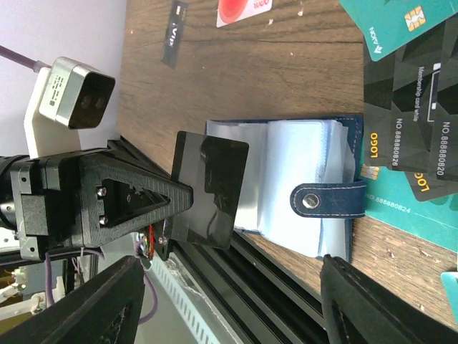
An arm moving in from the image's right side grabs the first object it reaches horizontally. Which is it, the white-and-red card @ x=232, y=11 or the teal credit card @ x=388, y=23?

The teal credit card.

Suppose the teal credit card @ x=388, y=23 gets packed so it sits right over the white-and-red card @ x=232, y=11. In the photo, does the teal credit card @ x=388, y=23 move left or right?

Left.

Rebuilding this photo as paper cutout layers, should the white-and-red card @ x=232, y=11 be placed in front of the teal credit card @ x=388, y=23?

No.

Which wording, farther from or closer to, turns 'the white-and-red card @ x=232, y=11 is ___ the lens than the teal credit card @ x=388, y=23' into an incorrect statement?

Closer to.

